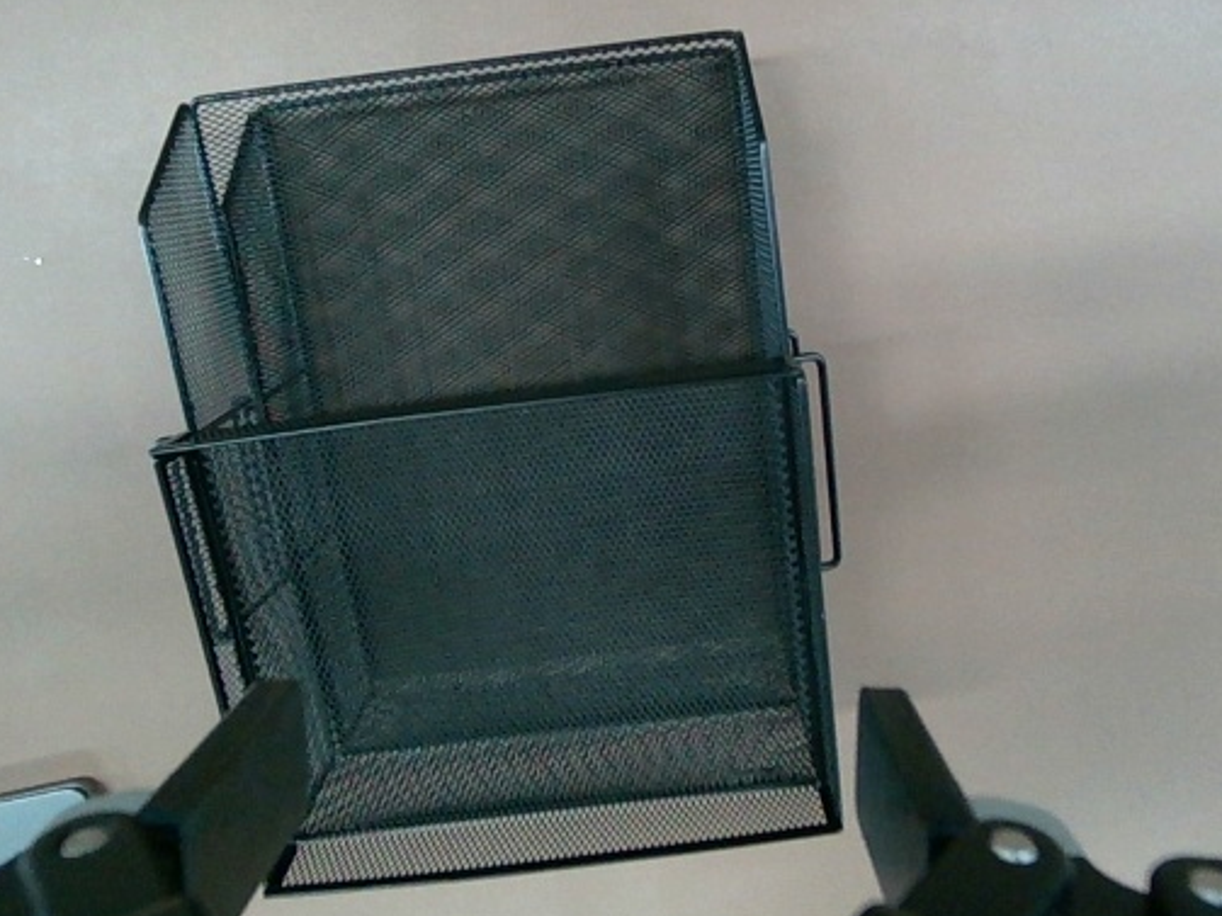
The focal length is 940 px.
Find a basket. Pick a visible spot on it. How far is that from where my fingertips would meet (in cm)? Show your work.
Where the fingertips would meet: at (590, 710), depth ≈ 16.4 cm
Basket: at (491, 492), depth ≈ 51.4 cm
Forward = object depth - fingertip depth = 51.4 - 16.4 = 35.0 cm
Right of the fingertips ≈ -7.7 cm
Down from the fingertips ≈ 0.8 cm
Distance = √(forward² + right² + down²) = √(35.0² + (-7.7)² + 0.8²) = 35.8 cm
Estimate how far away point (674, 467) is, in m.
0.51
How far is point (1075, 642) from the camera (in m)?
0.54
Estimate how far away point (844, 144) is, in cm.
48.2
